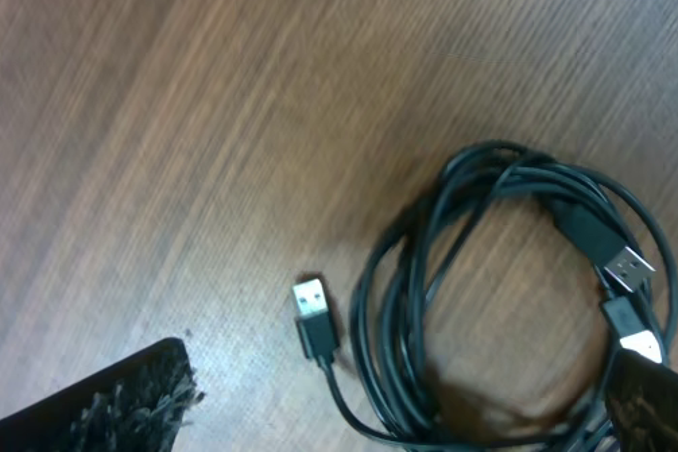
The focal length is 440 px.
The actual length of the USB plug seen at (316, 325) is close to 0.03 m.
